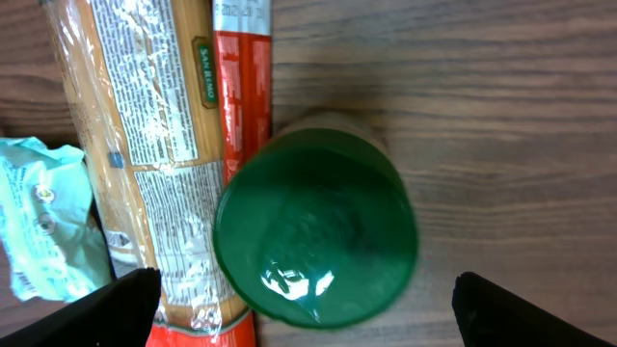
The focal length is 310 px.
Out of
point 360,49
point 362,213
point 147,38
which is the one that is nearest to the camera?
point 362,213

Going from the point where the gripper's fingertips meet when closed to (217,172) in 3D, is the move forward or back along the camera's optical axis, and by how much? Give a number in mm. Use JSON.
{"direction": "forward", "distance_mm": 68}

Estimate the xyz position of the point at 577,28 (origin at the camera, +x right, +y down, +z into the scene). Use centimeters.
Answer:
(12.4, -6.5, 14.1)

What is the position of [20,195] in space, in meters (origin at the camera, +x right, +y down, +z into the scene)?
(-0.155, 0.013, 0.169)

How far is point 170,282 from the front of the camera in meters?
0.17

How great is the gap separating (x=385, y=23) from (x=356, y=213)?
0.347ft

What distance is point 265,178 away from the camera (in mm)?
94

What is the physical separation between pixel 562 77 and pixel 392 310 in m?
0.16

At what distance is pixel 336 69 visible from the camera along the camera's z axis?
6.32 inches

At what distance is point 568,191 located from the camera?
0.530 ft

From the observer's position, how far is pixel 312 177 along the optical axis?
0.300 feet

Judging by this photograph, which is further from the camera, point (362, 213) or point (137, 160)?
point (137, 160)

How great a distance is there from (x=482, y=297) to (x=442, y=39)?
12.1cm

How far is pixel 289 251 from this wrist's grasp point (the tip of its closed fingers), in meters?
0.01

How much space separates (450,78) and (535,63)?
38mm

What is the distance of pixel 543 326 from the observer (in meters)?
0.06

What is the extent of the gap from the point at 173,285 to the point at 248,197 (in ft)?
0.36

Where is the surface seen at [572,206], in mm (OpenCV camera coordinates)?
(141, 18, 163)

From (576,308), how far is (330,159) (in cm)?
19.3

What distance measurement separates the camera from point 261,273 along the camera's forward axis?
0.10 metres

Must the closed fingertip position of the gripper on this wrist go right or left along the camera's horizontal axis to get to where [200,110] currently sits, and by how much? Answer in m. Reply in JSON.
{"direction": "left", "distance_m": 0.051}

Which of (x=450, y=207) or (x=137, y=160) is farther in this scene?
(x=450, y=207)

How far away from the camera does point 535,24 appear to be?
0.468 ft

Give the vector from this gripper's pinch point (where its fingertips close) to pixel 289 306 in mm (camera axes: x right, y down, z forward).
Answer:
(-5, 10, 8)

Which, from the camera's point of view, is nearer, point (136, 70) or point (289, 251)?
point (289, 251)

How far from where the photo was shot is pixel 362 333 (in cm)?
20.5

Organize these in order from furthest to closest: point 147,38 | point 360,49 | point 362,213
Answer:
point 360,49, point 147,38, point 362,213
